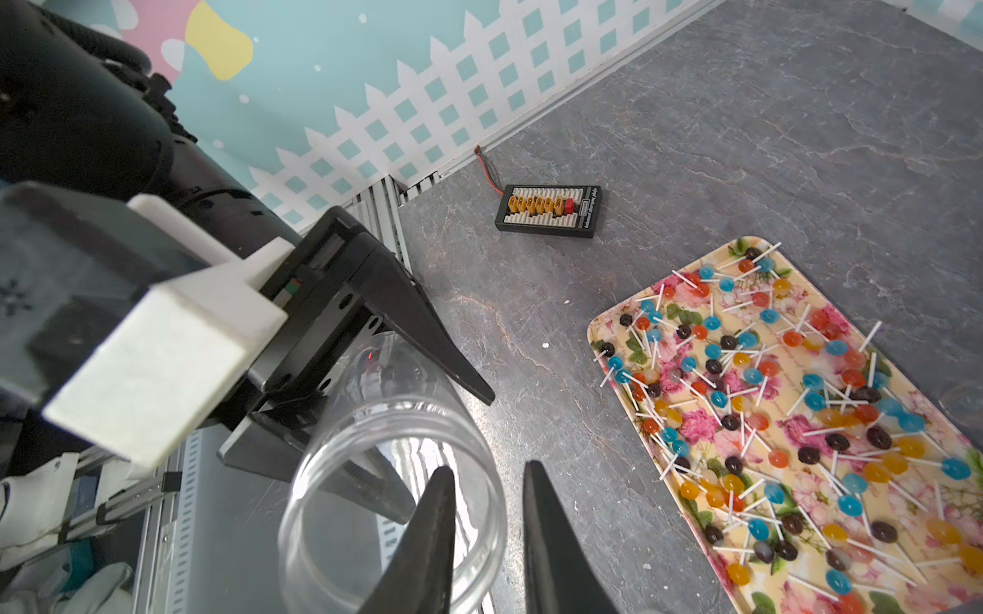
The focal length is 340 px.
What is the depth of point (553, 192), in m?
0.495
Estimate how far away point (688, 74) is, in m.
0.501
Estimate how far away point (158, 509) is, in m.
0.587
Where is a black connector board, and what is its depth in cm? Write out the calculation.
Location: (540, 210)
Edges: (500, 204), (598, 212)
Size in pixels = sqrt((598 - 500)^2 + (212 - 204)^2) = 98 px
Physical size: about 14.2 cm
Depth = focal length * physical size / size in pixels = 340 * 14.2 / 98 = 49.3 cm
